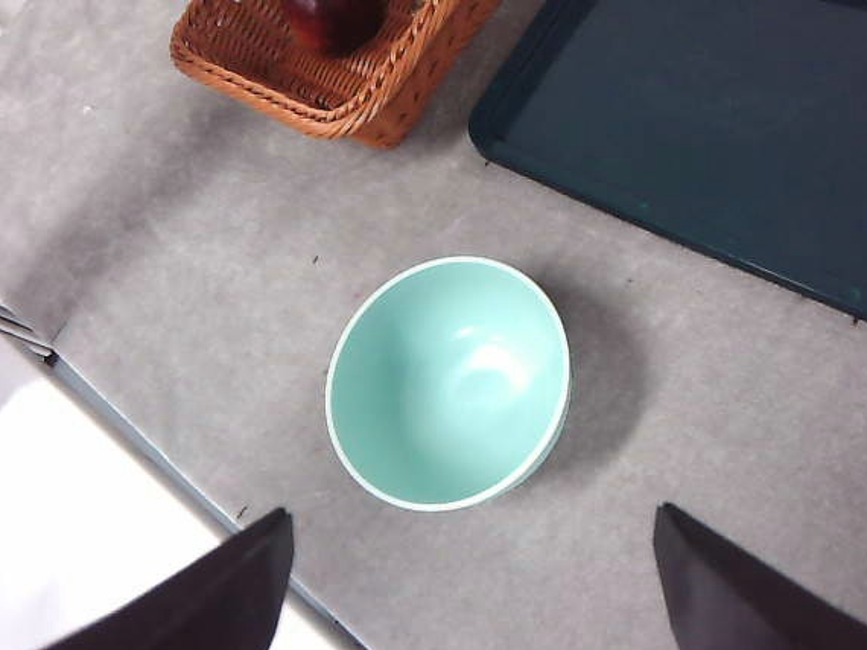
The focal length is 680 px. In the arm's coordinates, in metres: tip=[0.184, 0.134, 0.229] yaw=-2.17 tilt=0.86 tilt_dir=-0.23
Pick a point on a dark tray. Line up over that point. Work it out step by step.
Dark tray: at (736, 137)
Spot straight below the gripper: (655, 610)
Gap right in the image ≈ 0.066 m
Gap up in the image ≈ 0.226 m
Image right, in the arm's axes = (cos(yaw), sin(yaw)) = (cos(-2.17), sin(-2.17)) = (-0.564, -0.826)
Image up, in the arm's axes = (-sin(yaw), cos(yaw)) = (0.826, -0.564)
Move = gap right × image right + gap up × image up = 0.066 × (-0.564, -0.826) + 0.226 × (0.826, -0.564) = (0.149, -0.182) m
New position = tip + move = (0.184, 0.134) + (0.149, -0.182) = (0.333, -0.048) m
Length of the move = √(0.149² + (-0.182)²) = 0.235 m
Lined up to begin with (within 0.02 m)? 0.235 ≥ 0.02, so no
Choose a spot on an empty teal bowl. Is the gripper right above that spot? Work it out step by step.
Empty teal bowl: at (447, 382)
Spot straight below the gripper: (655, 610)
Gap right in the image ≈ -0.095 m
Gap up in the image ≈ 0.117 m
Image right, in the arm's axes = (cos(yaw), sin(yaw)) = (cos(-2.17), sin(-2.17)) = (-0.564, -0.826)
Image up, in the arm's axes = (-sin(yaw), cos(yaw)) = (0.826, -0.564)
Move = gap right × image right + gap up × image up = -0.095 × (-0.564, -0.826) + 0.117 × (0.826, -0.564) = (0.150, 0.012) m
New position = tip + move = (0.184, 0.134) + (0.150, 0.012) = (0.334, 0.146) m
Length of the move = √(0.150² + 0.012²) = 0.150 m
Lined up (within 0.02 m)? 0.150 ≥ 0.02, so no
